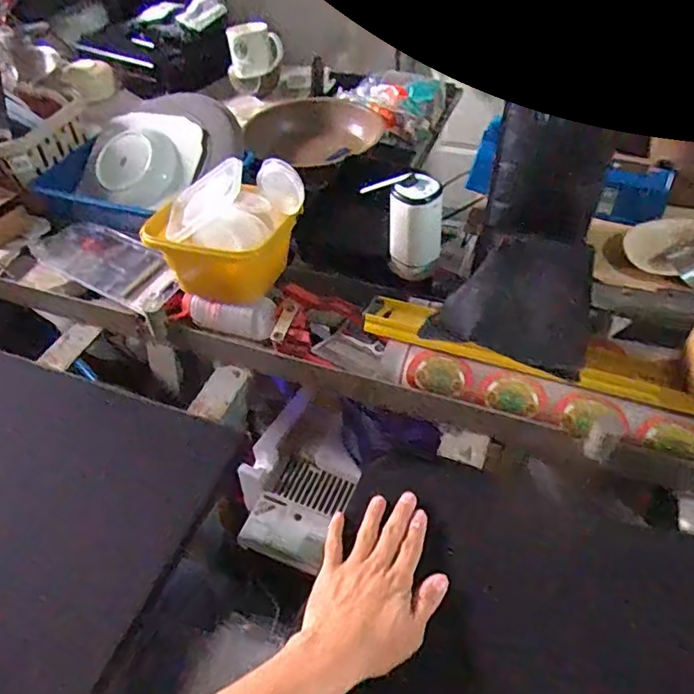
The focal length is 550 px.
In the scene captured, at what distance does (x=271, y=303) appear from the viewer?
2.480 ft

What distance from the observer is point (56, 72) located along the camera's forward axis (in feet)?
4.466

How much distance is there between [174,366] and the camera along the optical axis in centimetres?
80.6

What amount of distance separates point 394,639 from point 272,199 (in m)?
0.525

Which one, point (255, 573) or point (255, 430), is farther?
point (255, 430)

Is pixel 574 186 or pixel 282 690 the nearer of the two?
pixel 282 690

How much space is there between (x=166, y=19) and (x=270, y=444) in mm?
1121

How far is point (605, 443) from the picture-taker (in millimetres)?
562

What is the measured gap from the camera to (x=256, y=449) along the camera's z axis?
1144 mm

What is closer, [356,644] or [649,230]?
[356,644]

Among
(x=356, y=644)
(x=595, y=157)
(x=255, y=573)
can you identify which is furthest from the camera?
(x=255, y=573)

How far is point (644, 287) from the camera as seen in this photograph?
2.559 ft

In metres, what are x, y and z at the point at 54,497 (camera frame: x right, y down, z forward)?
(-0.384, 0.197, 0.715)

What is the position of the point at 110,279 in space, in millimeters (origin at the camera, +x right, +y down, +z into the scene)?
(-366, -105, 847)

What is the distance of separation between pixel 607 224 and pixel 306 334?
0.493 meters

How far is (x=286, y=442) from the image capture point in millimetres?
1151

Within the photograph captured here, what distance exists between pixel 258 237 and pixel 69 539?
48.1 centimetres

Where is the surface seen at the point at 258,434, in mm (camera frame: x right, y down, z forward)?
(-186, 185, 1154)

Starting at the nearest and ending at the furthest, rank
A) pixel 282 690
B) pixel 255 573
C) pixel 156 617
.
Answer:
1. pixel 282 690
2. pixel 156 617
3. pixel 255 573

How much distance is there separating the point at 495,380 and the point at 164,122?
723mm

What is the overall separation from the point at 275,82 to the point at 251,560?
1.085m

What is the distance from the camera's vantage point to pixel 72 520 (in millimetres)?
743

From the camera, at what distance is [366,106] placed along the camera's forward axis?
1.138 m
